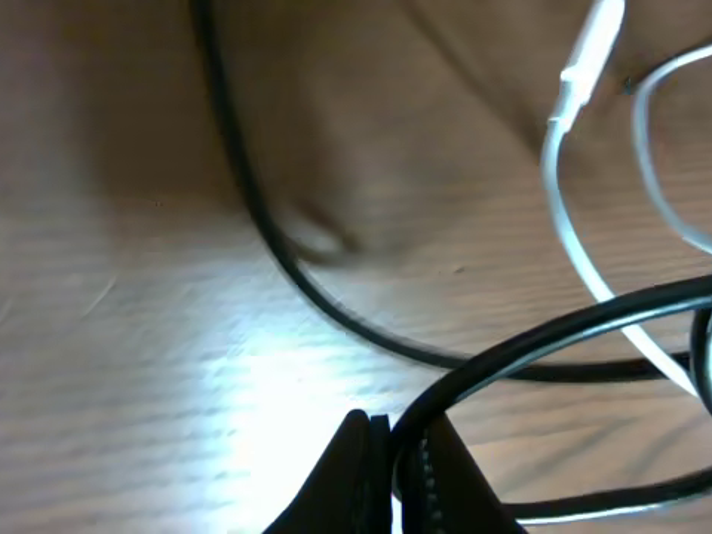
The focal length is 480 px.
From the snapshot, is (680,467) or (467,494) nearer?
(467,494)

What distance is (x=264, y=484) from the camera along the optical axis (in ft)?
0.519

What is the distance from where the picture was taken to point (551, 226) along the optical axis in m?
0.159

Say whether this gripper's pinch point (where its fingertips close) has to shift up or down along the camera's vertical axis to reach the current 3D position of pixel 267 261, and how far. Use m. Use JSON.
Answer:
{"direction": "up", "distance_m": 0.035}

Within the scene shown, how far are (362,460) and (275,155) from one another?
8.6 centimetres

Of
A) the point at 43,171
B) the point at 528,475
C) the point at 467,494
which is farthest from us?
the point at 528,475

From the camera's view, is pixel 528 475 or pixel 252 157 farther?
pixel 528 475

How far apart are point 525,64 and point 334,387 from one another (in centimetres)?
11.7

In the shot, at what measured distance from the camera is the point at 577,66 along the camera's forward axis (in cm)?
14.6

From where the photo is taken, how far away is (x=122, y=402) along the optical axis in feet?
0.460

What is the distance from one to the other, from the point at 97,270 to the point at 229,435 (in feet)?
0.202

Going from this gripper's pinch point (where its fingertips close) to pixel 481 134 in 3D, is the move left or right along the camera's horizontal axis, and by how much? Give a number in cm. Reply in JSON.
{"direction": "right", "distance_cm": 3.1}

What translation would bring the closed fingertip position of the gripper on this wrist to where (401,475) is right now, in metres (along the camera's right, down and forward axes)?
(0.001, 0.002, -0.012)

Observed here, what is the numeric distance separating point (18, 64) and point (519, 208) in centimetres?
13.8

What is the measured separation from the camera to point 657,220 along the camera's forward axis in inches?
6.69

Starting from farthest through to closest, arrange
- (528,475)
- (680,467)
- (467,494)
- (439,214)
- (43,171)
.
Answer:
(680,467)
(528,475)
(439,214)
(43,171)
(467,494)

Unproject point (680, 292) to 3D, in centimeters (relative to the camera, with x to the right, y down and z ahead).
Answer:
(5.3, 0.4, 7.4)

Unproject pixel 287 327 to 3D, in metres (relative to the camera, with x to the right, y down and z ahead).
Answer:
(-0.020, 0.018, 0.146)

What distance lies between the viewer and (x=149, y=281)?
13.3 cm

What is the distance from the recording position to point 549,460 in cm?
18.8

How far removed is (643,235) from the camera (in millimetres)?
170

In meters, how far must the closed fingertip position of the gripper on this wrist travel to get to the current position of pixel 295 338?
0.060

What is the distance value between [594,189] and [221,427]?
144mm

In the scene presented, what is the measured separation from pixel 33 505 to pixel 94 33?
0.416 feet

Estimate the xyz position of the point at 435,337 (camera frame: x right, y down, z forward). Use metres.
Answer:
(0.027, 0.023, 0.159)

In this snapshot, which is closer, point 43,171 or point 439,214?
point 43,171

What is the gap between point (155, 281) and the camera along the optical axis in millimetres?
133
